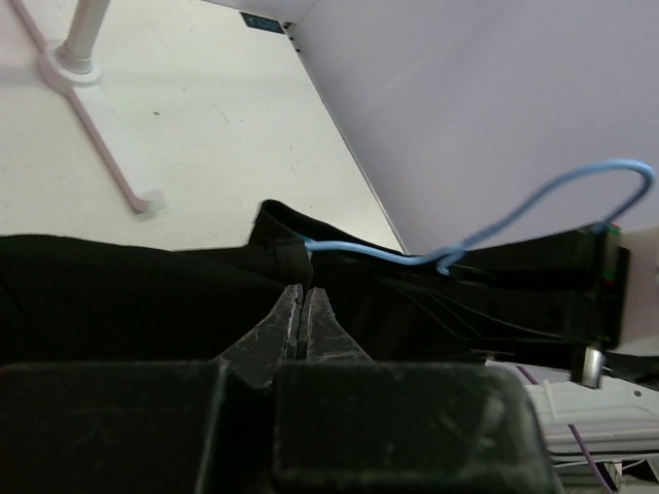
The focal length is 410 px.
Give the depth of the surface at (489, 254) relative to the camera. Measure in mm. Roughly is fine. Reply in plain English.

The image puts the surface at (489, 254) at a depth of 223 millimetres.

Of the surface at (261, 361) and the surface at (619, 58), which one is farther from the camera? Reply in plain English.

Comparing how far the surface at (619, 58) and the surface at (261, 361) are from the camera, the farther is the surface at (619, 58).

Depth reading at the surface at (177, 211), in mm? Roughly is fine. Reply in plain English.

Looking through the camera, the surface at (177, 211) is about 493 millimetres away.

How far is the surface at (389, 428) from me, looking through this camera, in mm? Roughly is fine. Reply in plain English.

The surface at (389, 428) has a depth from the camera of 31 millimetres.

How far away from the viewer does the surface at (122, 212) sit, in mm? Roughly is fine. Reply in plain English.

Looking through the camera, the surface at (122, 212) is about 443 millimetres away.

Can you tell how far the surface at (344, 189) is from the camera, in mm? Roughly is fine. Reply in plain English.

From the lens, the surface at (344, 189) is about 754 millimetres away.

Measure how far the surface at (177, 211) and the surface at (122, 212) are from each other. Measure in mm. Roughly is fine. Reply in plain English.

Going straight from the surface at (177, 211) to the surface at (122, 212) covers 67 millimetres.

